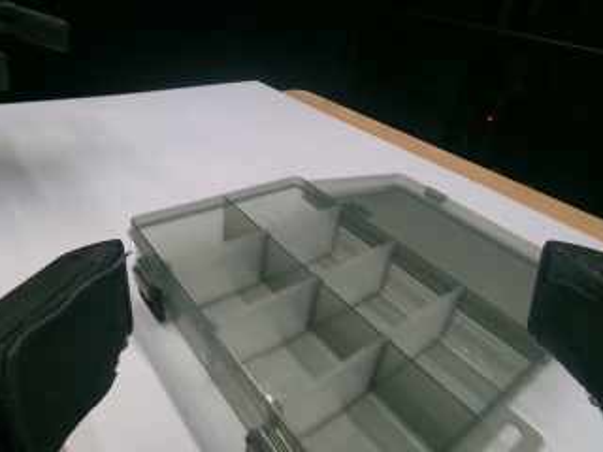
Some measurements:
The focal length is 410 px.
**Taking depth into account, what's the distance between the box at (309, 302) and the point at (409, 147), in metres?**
0.395 metres or so.

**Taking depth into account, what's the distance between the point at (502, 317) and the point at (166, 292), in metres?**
0.173 metres or so.

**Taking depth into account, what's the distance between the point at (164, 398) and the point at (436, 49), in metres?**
1.507 metres or so.

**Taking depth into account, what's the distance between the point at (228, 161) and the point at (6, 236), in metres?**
0.206 metres or so.

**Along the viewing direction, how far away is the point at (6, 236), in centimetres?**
I'd estimate 27.6 centimetres.

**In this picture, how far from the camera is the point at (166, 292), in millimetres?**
212 millimetres from the camera.

